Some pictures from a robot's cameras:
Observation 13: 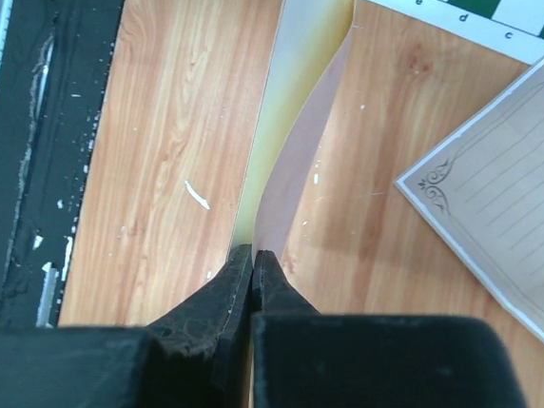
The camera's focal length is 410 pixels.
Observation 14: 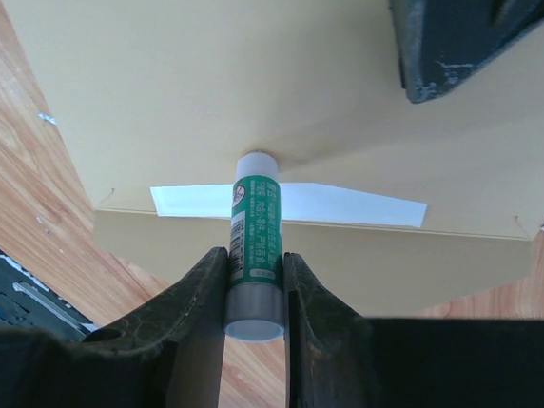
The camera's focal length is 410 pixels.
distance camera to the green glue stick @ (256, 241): 14.1 centimetres.
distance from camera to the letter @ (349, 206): 19.3 centimetres.
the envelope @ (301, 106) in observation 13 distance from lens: 13.2 centimetres.
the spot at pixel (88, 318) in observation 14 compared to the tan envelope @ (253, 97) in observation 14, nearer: The tan envelope @ (253, 97) in observation 14.
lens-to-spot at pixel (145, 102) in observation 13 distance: 37.7 centimetres.
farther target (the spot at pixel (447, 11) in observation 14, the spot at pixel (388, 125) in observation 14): The spot at pixel (388, 125) in observation 14.
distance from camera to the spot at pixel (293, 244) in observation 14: 21.1 centimetres.
